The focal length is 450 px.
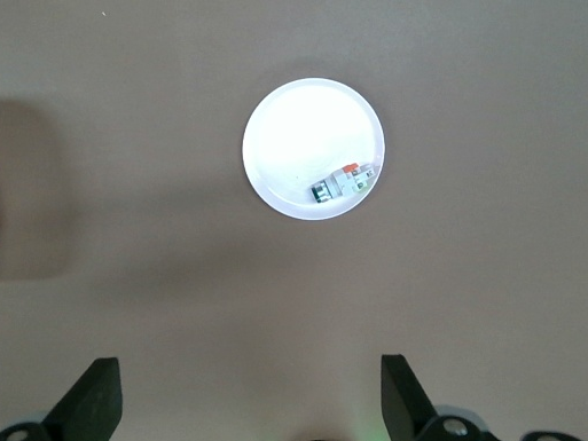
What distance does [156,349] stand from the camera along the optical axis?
66.9 cm

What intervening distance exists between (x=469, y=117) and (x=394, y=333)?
1.060 feet

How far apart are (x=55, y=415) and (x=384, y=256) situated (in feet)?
1.803

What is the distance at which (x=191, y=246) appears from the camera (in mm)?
627

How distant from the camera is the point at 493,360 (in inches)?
26.57

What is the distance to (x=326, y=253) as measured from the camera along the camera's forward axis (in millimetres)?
630

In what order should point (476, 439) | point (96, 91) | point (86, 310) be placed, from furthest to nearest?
point (86, 310), point (96, 91), point (476, 439)

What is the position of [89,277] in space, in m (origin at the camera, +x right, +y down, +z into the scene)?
(-0.298, 0.083, 0.639)

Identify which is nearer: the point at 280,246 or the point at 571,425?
the point at 280,246

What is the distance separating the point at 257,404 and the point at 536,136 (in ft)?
1.831

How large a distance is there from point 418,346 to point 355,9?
479 mm

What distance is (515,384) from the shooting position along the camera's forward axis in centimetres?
68.6

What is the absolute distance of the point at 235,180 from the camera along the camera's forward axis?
60.3 cm

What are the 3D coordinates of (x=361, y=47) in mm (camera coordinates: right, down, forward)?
(86, -221, 559)

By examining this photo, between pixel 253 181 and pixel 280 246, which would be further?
pixel 280 246

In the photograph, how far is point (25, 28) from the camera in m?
0.549

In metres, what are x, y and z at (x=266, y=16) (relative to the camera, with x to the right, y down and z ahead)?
(-0.035, -0.258, 0.549)

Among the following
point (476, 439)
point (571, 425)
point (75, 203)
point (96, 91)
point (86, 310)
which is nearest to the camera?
point (476, 439)

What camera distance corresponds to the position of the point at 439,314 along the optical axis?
2.149 ft

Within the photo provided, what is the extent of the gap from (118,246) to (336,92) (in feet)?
1.218

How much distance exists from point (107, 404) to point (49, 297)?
1.949 feet

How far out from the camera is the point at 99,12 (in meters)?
0.545

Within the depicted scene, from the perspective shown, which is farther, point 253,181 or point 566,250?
point 566,250
